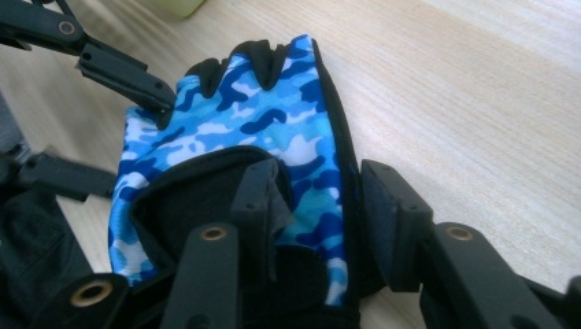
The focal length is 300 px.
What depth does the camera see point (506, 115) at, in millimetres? Estimated at 110 mm.
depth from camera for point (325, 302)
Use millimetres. Roughly 86 mm from the viewpoint.
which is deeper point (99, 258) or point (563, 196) My answer is point (99, 258).
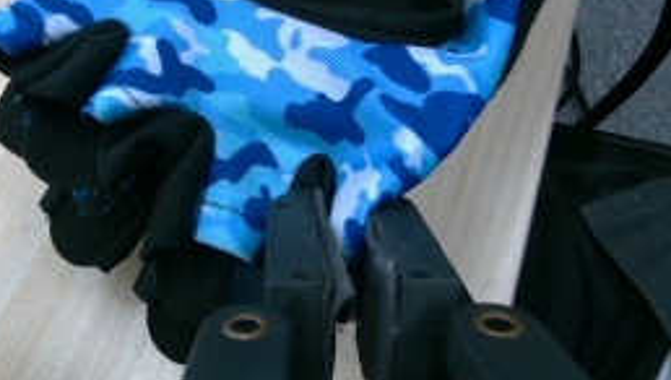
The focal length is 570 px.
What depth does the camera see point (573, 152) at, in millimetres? Estimated at 274 mm.
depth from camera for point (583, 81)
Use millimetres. Roughly 984 mm from the viewpoint.
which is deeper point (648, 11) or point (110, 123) My answer is point (648, 11).
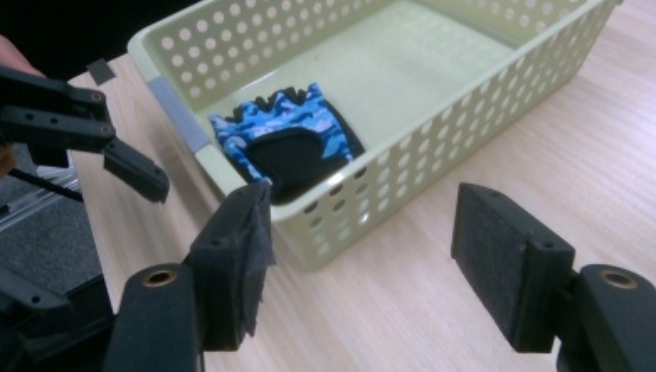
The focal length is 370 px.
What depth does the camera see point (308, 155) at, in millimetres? Estimated at 254 mm.
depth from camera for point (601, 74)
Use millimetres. Roughly 285 mm from the viewpoint.
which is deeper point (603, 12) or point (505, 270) My answer is point (603, 12).
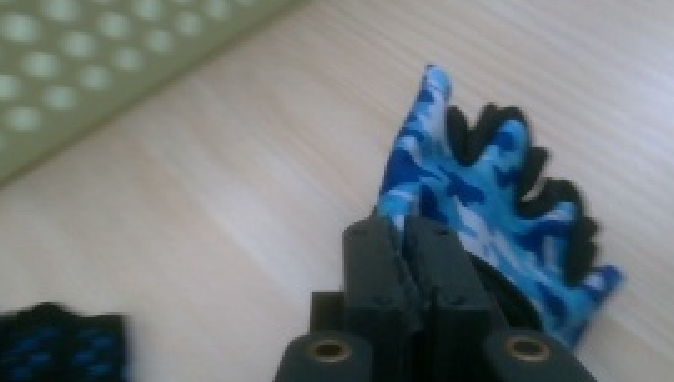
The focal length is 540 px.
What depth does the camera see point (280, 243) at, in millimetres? Estimated at 194 mm.
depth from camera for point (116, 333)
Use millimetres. Roughly 167 mm from the viewpoint.
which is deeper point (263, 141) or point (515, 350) My answer is point (263, 141).
